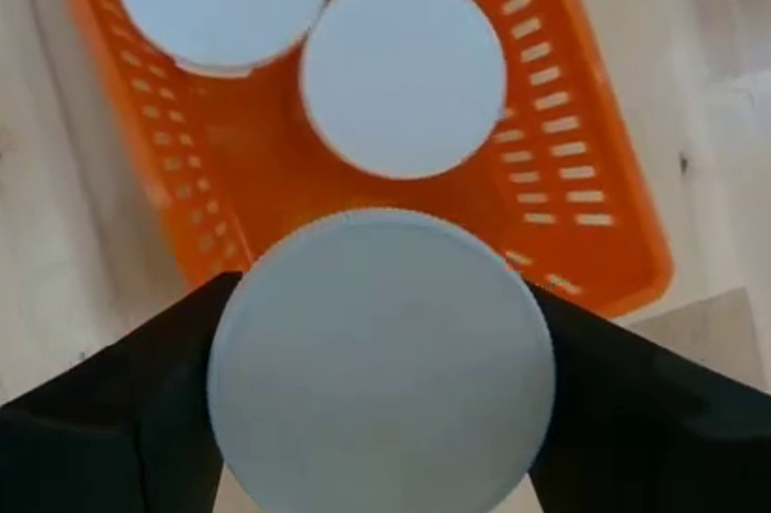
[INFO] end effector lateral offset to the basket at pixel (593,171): right: 64mm
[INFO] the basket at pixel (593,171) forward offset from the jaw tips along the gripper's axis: 58mm
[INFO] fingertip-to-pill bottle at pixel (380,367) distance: 34mm
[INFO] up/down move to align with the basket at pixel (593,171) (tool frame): up: 6mm
